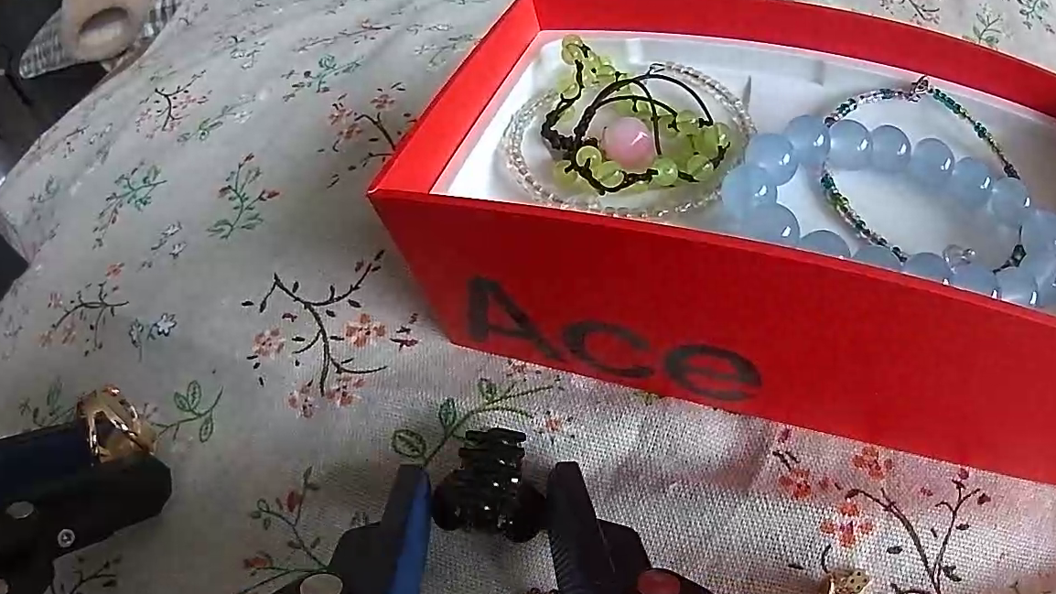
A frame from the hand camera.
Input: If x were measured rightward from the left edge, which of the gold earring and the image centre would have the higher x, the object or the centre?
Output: The object.
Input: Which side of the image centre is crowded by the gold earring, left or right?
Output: Right.
